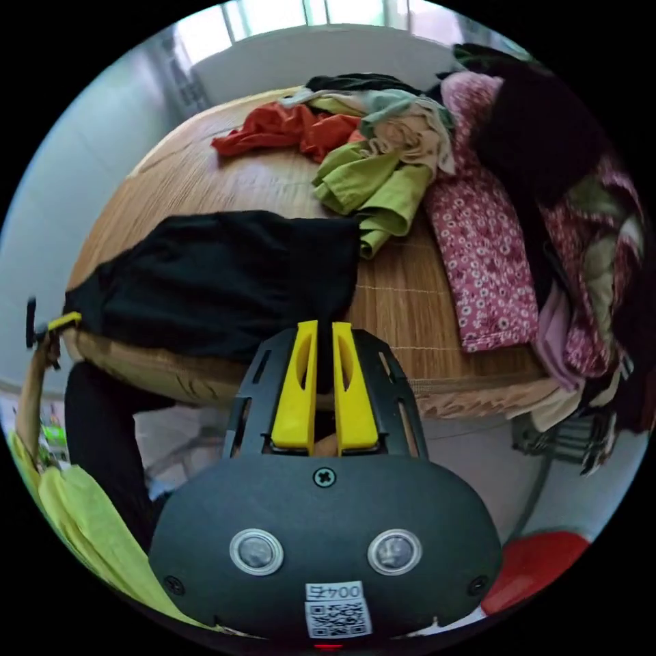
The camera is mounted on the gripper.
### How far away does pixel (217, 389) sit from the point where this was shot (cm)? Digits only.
30.8

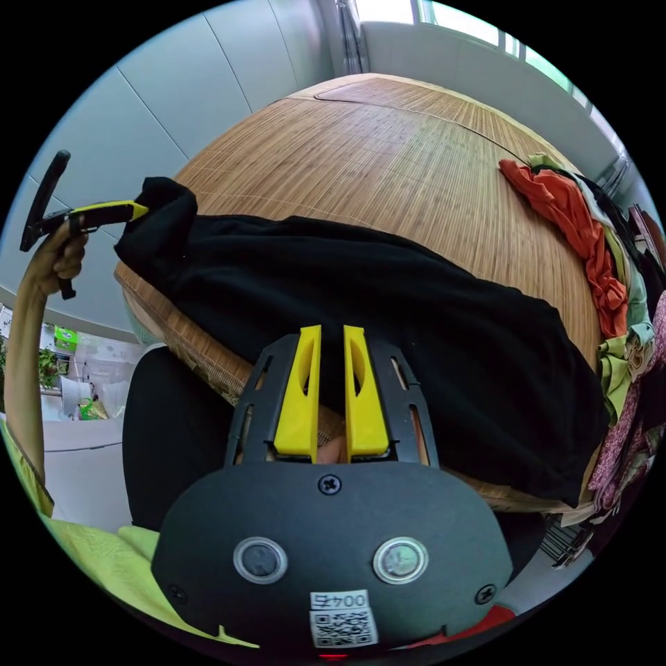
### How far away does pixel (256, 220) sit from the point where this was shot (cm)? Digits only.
34.5

